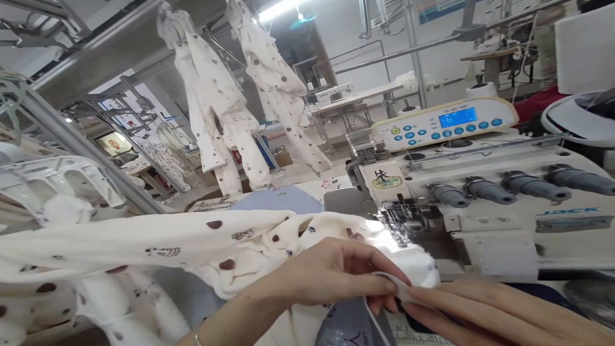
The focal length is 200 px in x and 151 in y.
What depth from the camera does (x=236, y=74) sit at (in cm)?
212.8

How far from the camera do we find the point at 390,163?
284mm

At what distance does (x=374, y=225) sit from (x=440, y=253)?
0.097 meters

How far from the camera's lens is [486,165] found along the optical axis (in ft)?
0.906

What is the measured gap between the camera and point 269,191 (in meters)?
0.777

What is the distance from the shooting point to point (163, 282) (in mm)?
465

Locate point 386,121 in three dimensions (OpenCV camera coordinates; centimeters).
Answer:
(11.2, -10.3, 32.5)

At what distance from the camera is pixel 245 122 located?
0.957 meters

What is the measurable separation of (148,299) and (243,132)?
82.8 centimetres

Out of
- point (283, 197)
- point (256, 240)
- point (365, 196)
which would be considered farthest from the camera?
point (283, 197)

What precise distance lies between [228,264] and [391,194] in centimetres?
34.7

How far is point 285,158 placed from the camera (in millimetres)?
2813

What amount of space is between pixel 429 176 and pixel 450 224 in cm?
8.1

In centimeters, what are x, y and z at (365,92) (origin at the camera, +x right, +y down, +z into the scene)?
(64.9, -125.4, 244.0)

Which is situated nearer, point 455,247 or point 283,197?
point 455,247

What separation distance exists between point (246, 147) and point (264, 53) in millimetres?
561

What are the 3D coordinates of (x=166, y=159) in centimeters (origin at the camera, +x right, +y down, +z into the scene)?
(-225.2, -26.7, 272.9)

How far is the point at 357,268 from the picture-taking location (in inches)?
9.72

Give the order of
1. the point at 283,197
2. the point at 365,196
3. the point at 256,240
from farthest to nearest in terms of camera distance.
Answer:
the point at 283,197, the point at 256,240, the point at 365,196

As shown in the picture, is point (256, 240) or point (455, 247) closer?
point (455, 247)

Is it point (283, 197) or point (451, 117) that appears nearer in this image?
point (451, 117)

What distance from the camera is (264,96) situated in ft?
3.219

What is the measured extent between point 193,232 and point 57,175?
9.75 inches
